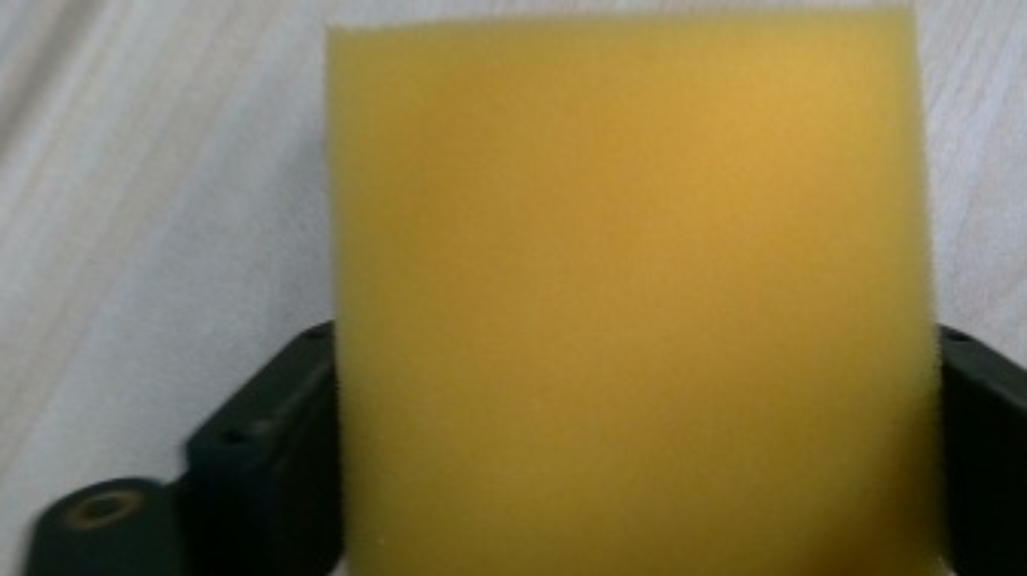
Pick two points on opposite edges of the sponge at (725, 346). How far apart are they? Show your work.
Physical size ≈ 6.9 cm
Edges: (340, 361), (937, 338)
Size in pixels = √((937 − 340)² + (361 − 338)²) = 597 px
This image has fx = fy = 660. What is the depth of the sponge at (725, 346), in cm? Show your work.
Depth = focal length × physical size ÷ size in pixels = 660 × 6.9 ÷ 597 = 7.6 cm
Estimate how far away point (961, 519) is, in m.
0.077
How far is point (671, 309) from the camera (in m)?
0.071
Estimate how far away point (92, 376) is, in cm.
10.5
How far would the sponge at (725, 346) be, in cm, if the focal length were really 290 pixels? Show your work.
Depth = focal length × physical size ÷ size in pixels = 290 × 6.9 ÷ 597 = 3.4 cm
